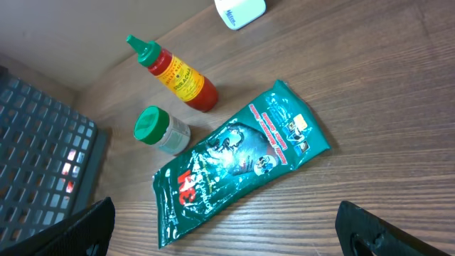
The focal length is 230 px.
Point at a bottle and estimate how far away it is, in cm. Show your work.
Position in the image: (193, 88)
Edges: (127, 39), (214, 104)
Size in pixels = √((214 - 127)² + (104 - 39)²) = 109 px
Actual size ≈ 17.7 cm
Depth = focal length · actual size / size in pixels = 230 · 17.7 / 109 = 37.3 cm
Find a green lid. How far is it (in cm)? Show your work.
Position in the image: (152, 123)
Edges: (143, 141), (160, 108)
Size in pixels = √((160 - 143)² + (141 - 108)²) = 37 px
Actual size ≈ 6.1 cm
Depth = focal length · actual size / size in pixels = 230 · 6.1 / 37 = 37.9 cm
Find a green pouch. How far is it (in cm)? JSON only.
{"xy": [269, 139], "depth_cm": 32.1}
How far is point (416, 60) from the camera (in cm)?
26.7
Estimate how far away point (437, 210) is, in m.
0.206
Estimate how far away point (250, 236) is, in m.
0.294
